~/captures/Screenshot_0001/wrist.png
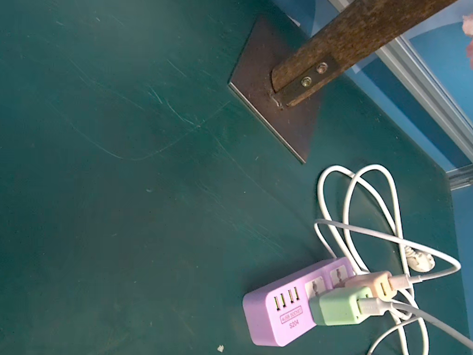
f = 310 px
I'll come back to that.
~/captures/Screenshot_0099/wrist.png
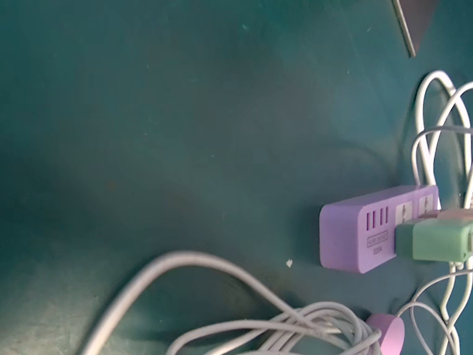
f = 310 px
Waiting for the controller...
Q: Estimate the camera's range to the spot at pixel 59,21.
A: 129 mm
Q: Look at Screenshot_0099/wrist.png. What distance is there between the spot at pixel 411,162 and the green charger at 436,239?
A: 134 mm
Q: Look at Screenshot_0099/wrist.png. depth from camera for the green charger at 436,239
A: 259 mm
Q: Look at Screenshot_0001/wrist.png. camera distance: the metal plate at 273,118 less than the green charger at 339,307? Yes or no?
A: no
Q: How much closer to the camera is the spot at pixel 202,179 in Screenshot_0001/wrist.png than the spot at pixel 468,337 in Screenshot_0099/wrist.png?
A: 270 mm
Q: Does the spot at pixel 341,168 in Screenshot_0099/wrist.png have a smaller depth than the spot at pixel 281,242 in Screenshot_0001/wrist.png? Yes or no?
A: yes
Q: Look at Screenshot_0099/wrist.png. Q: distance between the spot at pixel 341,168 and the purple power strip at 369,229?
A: 54 mm
